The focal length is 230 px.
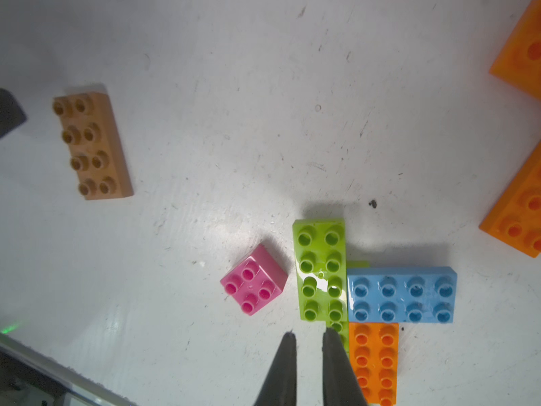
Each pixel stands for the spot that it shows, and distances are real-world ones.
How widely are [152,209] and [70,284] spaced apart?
0.365 feet

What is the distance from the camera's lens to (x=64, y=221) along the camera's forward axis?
18.9 centimetres

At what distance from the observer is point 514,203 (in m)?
0.117

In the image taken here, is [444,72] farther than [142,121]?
No

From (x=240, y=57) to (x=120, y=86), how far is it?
80 mm

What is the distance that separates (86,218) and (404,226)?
0.749 feet

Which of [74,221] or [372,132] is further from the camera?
[74,221]

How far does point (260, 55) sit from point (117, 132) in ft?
0.344

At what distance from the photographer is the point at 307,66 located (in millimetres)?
125

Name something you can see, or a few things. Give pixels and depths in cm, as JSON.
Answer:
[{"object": "orange brick", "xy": [374, 359], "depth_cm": 15.2}, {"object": "lime green brick", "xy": [320, 271], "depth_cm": 14.1}, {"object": "blue brick", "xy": [401, 295], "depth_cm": 13.5}, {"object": "pink square brick", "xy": [254, 280], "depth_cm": 14.9}]

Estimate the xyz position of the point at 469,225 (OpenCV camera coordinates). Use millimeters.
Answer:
(121, 13, 130)

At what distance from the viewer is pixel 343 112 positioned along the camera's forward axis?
0.418 ft

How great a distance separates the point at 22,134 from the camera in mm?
175

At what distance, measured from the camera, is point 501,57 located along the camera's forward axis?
105 mm

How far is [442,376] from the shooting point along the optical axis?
0.158 meters

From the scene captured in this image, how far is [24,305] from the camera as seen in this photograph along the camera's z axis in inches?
8.68

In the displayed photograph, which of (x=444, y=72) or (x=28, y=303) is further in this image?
(x=28, y=303)

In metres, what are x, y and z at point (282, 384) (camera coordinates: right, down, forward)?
(0.004, 0.048, 0.063)
